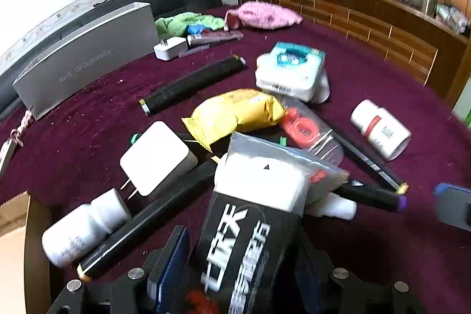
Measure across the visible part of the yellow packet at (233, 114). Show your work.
Physical size ≈ 7.7 cm
Edges: (190, 133), (275, 97)
Apparent size = √((275 - 190)² + (133 - 97)²) = 92 px
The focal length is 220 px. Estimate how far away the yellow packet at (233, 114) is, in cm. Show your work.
Depth = focal length · physical size / apparent size = 220 · 7.7 / 92 = 18.4 cm
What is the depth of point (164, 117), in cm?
22.9
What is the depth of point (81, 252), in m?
0.130
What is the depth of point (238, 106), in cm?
17.2
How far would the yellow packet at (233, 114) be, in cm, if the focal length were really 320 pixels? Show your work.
Depth = focal length · physical size / apparent size = 320 · 7.7 / 92 = 26.8 cm
